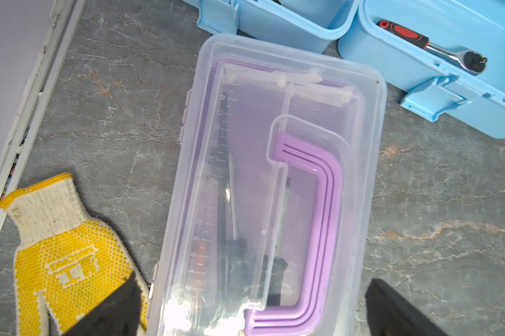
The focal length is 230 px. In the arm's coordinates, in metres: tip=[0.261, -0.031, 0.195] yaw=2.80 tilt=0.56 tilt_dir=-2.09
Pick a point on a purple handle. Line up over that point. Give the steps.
Purple handle: at (294, 321)
Spot straight below the gripper: (231, 221)
Offset right in the picture ~ 0.038 m
Offset up in the picture ~ -0.045 m
Picture right, in the arm's axes = (cos(yaw), sin(yaw)) = (cos(2.80), sin(2.80)) = (-0.942, 0.335)
Picture up, in the arm's axes = (-sin(yaw), cos(yaw)) = (-0.335, -0.942)
Move = offset right * picture right + offset up * picture up = 0.038 * (-0.942, 0.335) + (-0.045) * (-0.335, -0.942) = (-0.021, 0.055) m
New position = tip + move = (0.261, -0.031) + (-0.021, 0.055) = (0.240, 0.024) m
Distance to move = sqrt((-0.021)**2 + 0.055**2) = 0.059 m
Lined up before the move (within 0.02 m)? 0.059 >= 0.02, so no
